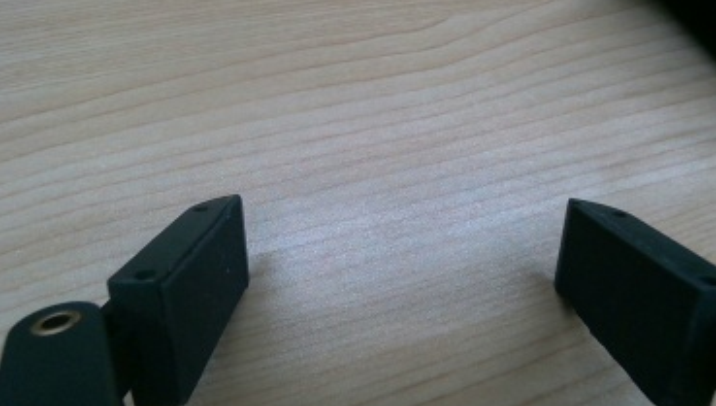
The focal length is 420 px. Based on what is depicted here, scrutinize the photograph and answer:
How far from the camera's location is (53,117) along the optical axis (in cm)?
13.0

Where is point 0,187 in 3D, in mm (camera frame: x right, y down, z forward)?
(-101, -4, 119)

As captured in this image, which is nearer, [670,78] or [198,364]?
[198,364]

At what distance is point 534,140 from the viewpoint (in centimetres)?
12.7

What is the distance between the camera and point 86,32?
14.7 cm

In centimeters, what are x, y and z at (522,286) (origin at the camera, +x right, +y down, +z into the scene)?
(4.2, 2.1, 10.8)

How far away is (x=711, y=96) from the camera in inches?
5.30

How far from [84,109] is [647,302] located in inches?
6.05

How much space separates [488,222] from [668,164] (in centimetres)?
6.0

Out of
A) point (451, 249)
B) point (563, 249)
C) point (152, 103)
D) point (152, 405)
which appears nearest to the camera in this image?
point (152, 405)

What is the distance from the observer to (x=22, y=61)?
14.0 centimetres

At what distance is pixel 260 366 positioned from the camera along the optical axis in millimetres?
99

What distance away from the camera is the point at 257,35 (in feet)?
0.480

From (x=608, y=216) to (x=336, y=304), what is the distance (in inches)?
2.49

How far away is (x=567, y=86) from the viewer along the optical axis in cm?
13.7

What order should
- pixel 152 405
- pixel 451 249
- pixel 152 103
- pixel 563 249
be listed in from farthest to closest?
pixel 152 103 > pixel 451 249 > pixel 563 249 > pixel 152 405

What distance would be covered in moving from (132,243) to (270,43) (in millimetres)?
79

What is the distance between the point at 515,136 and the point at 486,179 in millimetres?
19

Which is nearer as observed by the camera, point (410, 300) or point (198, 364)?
point (198, 364)

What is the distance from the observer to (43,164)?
0.403 ft

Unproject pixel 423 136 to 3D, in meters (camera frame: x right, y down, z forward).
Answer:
(0.020, -0.020, 0.128)

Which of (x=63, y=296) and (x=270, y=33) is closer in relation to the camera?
(x=63, y=296)

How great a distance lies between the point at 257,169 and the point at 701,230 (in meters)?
0.125
